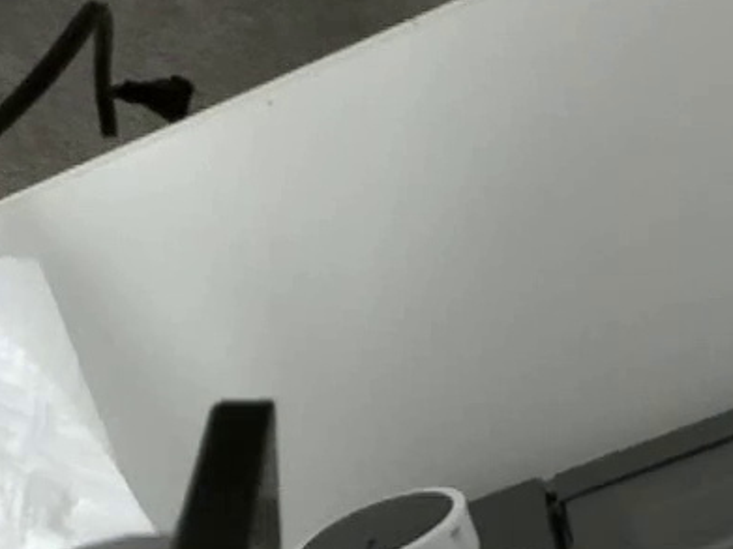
Q: Guess how far point (310, 218) is from the lens.
A: Around 38.2 centimetres.
Q: How much larger is the depth of point (77, 135) than that of point (415, 544)?
A: I'd say 89.5 centimetres.
Q: distance camera point (508, 486)
A: About 38.8 centimetres from the camera.
Q: Distance of point (520, 87) from the lens?
A: About 37.4 centimetres from the camera.
Q: From the camera's point of view, is point (520, 188) more than 60 centimetres away? Return a boolean.
A: false
Q: What's the distance from my viewpoint to point (612, 133)?
A: Around 37.4 centimetres.
